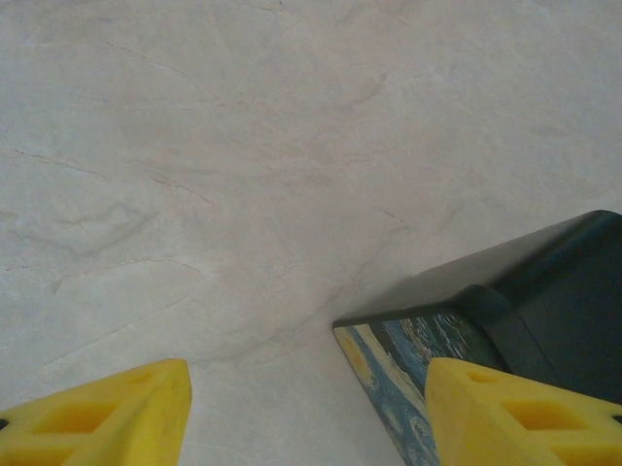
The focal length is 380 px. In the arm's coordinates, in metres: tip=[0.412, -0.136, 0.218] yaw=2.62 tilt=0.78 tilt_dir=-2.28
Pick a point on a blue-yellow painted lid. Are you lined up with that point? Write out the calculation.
Blue-yellow painted lid: at (408, 374)
Where the gripper would land, going straight down: (257, 362)
Gap right in the image ≈ 0.069 m
Gap up in the image ≈ -0.004 m
Image right, in the arm's axes = (cos(yaw), sin(yaw)) = (cos(2.62), sin(2.62)) = (-0.867, 0.498)
Image up, in the arm's axes = (-sin(yaw), cos(yaw)) = (-0.498, -0.867)
Move = gap right × image right + gap up × image up = 0.069 × (-0.867, 0.498) + (-0.004) × (-0.498, -0.867) = (-0.058, 0.038) m
Target = tip + move = (0.412, -0.136) + (-0.058, 0.038) = (0.354, -0.098) m
Length of the move = √((-0.058)² + 0.038²) = 0.069 m
Lined up (within 0.02 m)? 0.069 ≥ 0.02, so no
